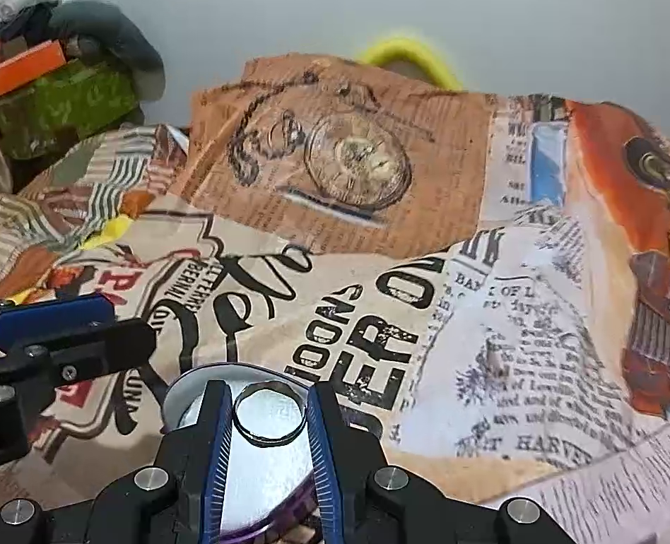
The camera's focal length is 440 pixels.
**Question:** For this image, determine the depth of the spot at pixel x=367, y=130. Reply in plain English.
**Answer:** In this image, the depth of the spot at pixel x=367, y=130 is roughly 53.0 cm.

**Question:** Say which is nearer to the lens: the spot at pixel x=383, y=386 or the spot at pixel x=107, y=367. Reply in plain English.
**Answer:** Depth-wise, of the spot at pixel x=383, y=386 and the spot at pixel x=107, y=367, the nearer is the spot at pixel x=107, y=367.

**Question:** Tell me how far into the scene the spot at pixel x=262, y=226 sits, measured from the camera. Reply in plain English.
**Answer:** The distance between the camera and the spot at pixel x=262, y=226 comes out to 46.2 cm.

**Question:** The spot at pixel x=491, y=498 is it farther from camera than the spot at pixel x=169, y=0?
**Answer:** no

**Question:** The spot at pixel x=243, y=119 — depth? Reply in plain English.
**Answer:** As far as I can tell, the spot at pixel x=243, y=119 is 50.5 cm from the camera.

